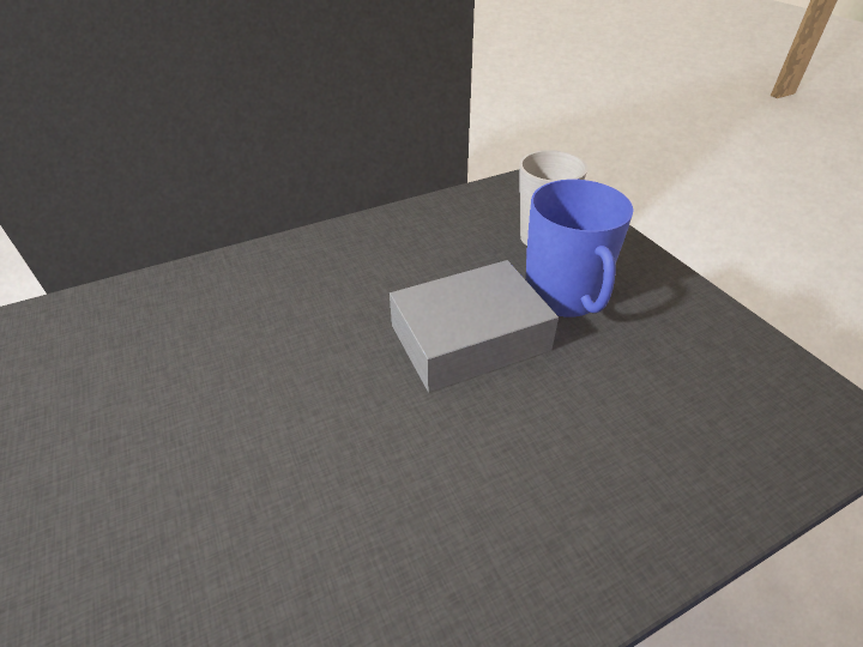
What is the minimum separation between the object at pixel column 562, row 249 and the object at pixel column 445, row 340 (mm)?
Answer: 15
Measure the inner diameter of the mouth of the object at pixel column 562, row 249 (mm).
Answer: 90
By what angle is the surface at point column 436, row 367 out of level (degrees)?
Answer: 90
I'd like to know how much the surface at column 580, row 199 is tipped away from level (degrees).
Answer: 88
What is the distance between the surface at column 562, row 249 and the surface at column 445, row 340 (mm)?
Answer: 139
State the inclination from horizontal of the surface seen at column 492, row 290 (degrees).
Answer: 0
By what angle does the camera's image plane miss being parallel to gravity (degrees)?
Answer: 44
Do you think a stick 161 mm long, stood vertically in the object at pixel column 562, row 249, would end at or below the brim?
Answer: no
